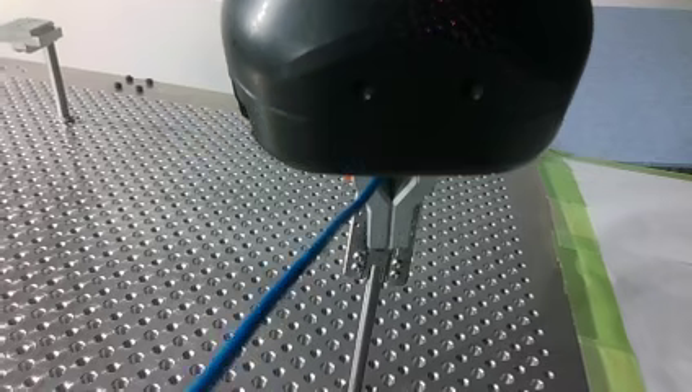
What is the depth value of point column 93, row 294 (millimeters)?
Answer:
357 mm
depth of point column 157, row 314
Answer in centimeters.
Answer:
35.0 cm
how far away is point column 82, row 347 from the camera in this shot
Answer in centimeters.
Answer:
32.4 cm
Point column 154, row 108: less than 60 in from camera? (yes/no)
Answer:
Yes
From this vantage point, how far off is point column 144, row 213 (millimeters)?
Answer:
448 mm
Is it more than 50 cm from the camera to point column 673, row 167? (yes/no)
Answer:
Yes
